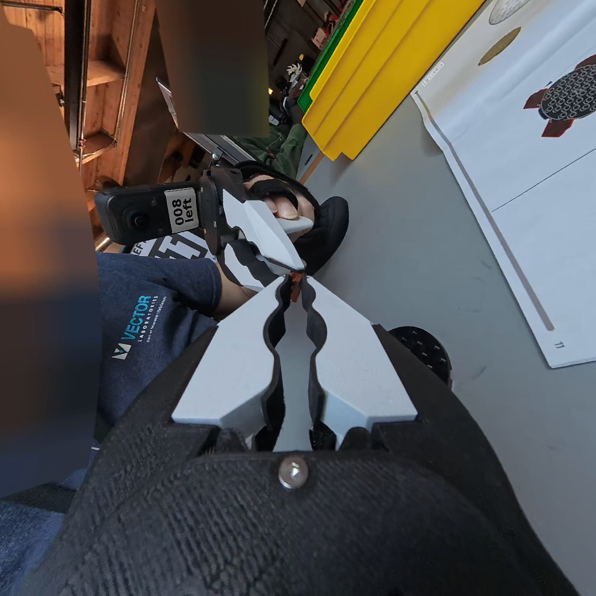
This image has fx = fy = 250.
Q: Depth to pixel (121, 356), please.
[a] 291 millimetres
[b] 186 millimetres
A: a
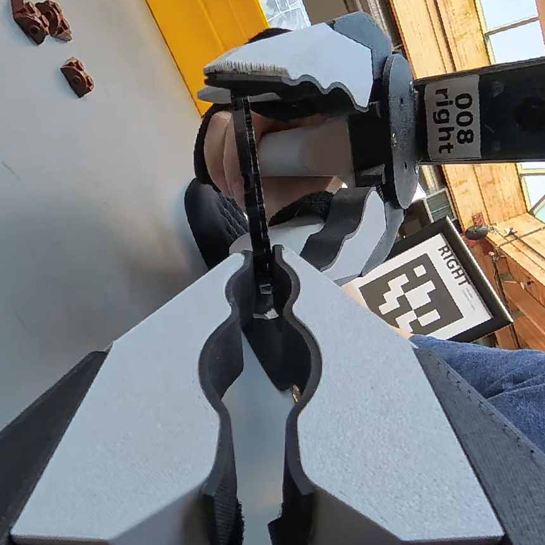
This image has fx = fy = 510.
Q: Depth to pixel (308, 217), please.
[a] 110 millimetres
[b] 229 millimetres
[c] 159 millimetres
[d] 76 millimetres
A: b
